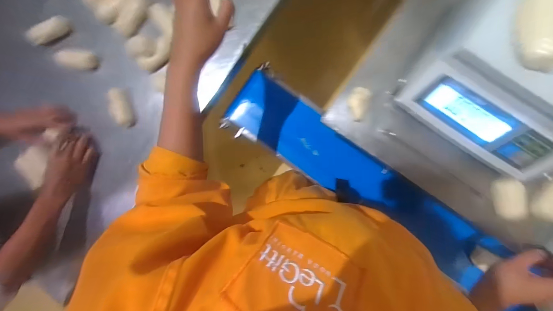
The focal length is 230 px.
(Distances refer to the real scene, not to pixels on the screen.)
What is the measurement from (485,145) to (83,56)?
0.844 meters

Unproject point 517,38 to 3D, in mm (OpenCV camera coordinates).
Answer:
(303, -147, 295)

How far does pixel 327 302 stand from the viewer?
0.168m

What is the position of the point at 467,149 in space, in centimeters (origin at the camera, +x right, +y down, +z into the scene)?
(33.0, -1.0, 40.7)

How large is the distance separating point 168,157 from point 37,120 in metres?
0.546

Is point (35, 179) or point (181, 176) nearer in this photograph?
point (181, 176)

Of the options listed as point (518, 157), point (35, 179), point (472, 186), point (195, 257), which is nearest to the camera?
point (195, 257)

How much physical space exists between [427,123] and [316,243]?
13.47 inches

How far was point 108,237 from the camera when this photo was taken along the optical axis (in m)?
0.250

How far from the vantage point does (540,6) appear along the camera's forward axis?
27.2 cm

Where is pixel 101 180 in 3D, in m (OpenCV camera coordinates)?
(-0.472, 0.068, 0.634)

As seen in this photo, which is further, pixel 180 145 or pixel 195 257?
pixel 180 145

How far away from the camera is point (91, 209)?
62.1cm

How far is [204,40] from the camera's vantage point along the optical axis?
29.4cm

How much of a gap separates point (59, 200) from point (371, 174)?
921 millimetres

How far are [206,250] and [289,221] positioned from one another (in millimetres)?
79

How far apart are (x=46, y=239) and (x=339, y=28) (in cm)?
147.9

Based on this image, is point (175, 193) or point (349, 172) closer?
point (175, 193)

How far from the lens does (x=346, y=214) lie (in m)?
0.267

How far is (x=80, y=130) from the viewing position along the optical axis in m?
0.570

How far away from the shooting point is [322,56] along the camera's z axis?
1.377m

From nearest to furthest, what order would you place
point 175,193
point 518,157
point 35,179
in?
point 175,193, point 518,157, point 35,179

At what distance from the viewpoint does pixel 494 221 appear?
0.422 metres
